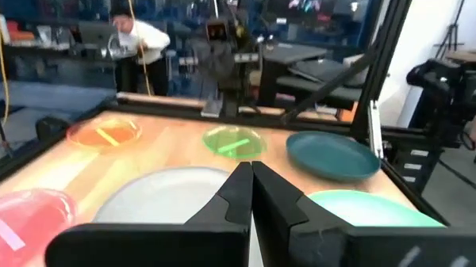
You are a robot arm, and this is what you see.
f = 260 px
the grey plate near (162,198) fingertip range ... 328 millimetres
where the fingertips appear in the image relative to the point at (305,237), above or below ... above
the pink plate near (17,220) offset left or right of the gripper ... left by 292 millimetres
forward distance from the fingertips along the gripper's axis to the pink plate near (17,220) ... 183 millimetres
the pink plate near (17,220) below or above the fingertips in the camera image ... below
